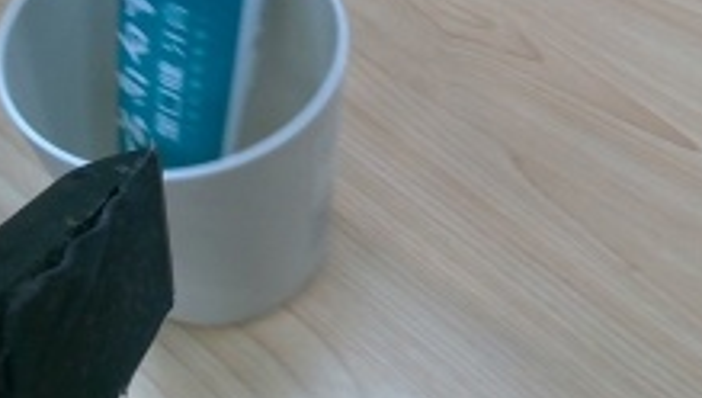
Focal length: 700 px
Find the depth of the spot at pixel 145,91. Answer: Its depth is about 17.2 cm.
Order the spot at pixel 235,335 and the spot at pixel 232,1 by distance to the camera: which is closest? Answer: The spot at pixel 232,1 sits closer.
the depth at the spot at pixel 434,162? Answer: It's roughly 25.6 cm from the lens.
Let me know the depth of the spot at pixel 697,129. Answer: 26.7 cm.
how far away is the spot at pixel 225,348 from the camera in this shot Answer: About 22.1 cm from the camera.
